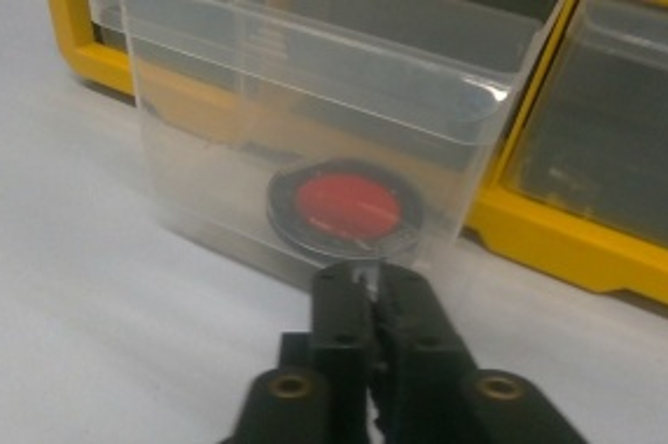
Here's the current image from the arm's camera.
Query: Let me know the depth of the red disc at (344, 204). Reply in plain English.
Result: Close to 0.162 meters.
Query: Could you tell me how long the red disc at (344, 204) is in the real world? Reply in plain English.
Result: I'd guess 0.033 meters.
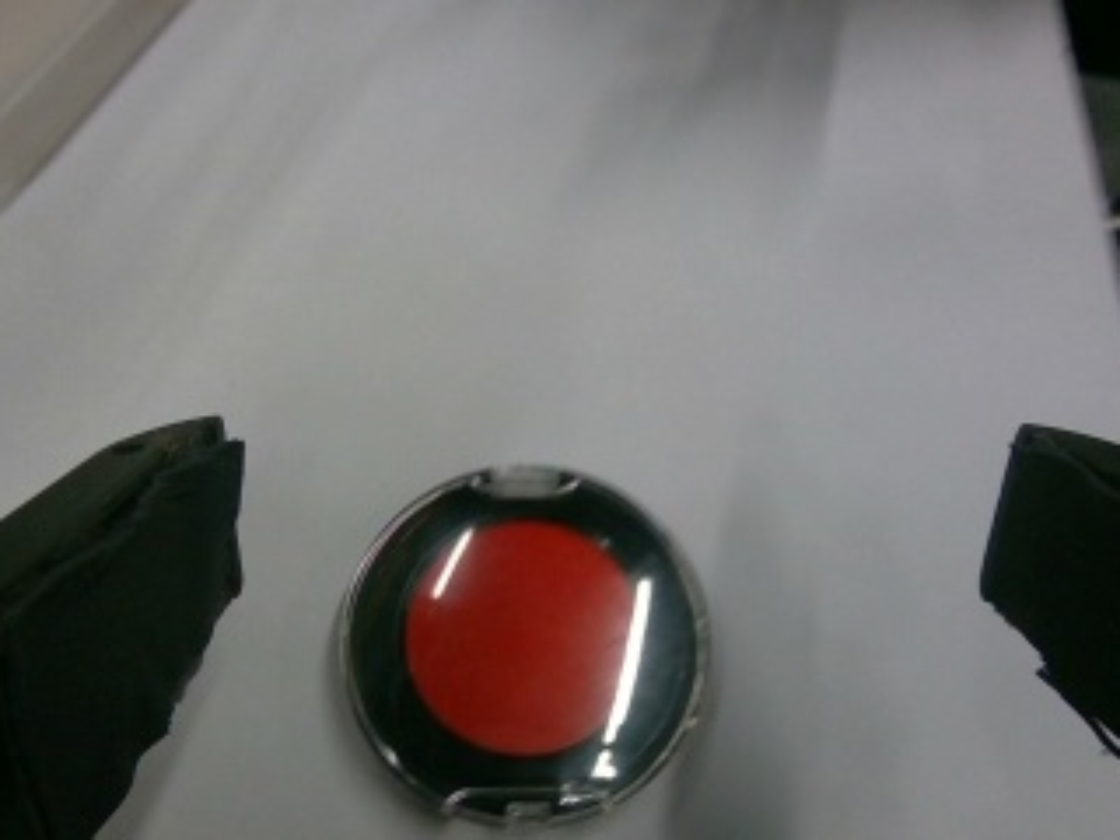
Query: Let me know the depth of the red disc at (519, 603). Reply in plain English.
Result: Close to 0.128 meters.
